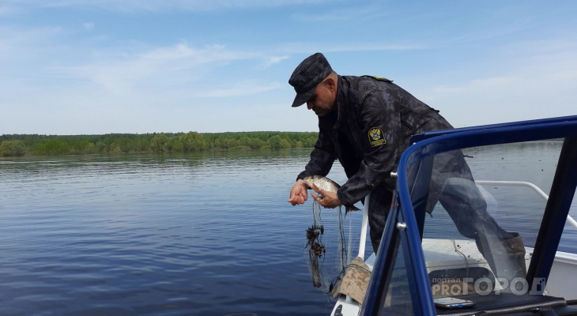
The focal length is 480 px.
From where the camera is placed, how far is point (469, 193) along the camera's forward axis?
2.52 m

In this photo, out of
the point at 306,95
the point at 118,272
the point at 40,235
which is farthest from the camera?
the point at 40,235

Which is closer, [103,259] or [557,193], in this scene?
[557,193]

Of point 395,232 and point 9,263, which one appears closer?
point 395,232

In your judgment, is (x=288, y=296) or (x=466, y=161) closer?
(x=466, y=161)

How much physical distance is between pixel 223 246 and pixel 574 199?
36.7 feet

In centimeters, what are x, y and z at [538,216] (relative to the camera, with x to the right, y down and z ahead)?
(144, 33, 278)

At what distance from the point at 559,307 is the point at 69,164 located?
212ft

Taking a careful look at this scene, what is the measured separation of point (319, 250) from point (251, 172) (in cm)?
3479

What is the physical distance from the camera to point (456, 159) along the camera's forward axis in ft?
7.39

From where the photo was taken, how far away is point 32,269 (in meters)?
11.6

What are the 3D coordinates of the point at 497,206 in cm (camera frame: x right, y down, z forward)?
(114, 26, 263)

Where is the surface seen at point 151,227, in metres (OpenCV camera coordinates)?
(-4.73, 2.41, 16.69)

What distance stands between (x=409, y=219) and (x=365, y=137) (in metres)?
2.12

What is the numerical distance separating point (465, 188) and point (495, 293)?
0.60m

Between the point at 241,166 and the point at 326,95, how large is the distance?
153 feet

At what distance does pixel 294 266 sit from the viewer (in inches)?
437

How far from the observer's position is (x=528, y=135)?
208 cm

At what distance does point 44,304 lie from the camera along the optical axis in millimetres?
8797

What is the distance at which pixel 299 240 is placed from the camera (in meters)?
13.9

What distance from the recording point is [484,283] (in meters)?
2.56

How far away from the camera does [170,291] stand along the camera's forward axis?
9.17 meters

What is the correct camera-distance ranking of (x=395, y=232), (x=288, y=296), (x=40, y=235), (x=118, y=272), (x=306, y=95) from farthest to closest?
(x=40, y=235) > (x=118, y=272) > (x=288, y=296) > (x=306, y=95) > (x=395, y=232)
